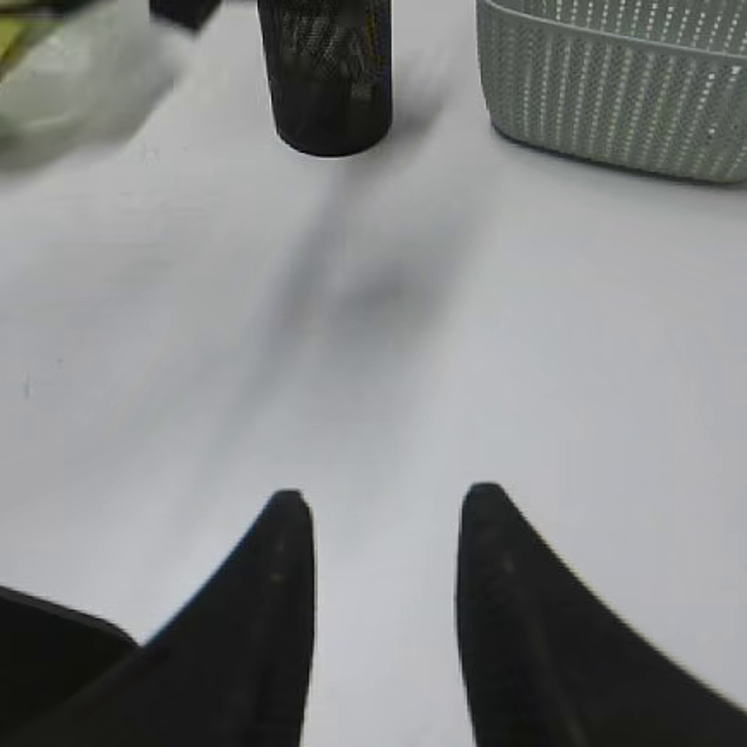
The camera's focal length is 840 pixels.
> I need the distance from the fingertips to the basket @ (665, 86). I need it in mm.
383 millimeters.
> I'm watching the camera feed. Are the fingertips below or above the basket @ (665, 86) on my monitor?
Below.
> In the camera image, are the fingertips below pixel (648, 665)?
No.
